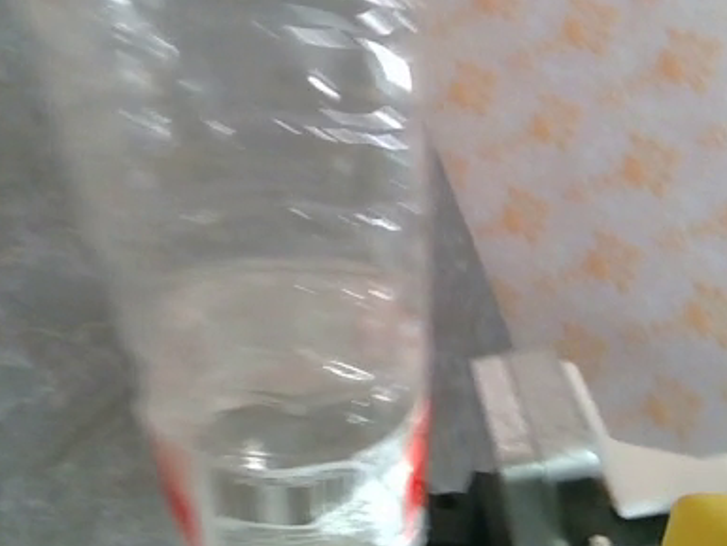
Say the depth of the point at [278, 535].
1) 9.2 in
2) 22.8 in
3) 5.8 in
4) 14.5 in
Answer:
3
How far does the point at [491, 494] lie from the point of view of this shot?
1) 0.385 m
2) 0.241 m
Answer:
2
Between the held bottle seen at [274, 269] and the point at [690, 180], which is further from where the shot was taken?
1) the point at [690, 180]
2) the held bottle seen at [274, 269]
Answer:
1
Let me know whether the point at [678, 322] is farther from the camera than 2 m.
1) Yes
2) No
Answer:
2
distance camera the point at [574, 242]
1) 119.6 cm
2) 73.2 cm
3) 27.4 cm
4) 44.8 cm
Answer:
2
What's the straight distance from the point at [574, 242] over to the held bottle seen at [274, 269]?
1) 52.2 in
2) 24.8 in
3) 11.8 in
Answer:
2
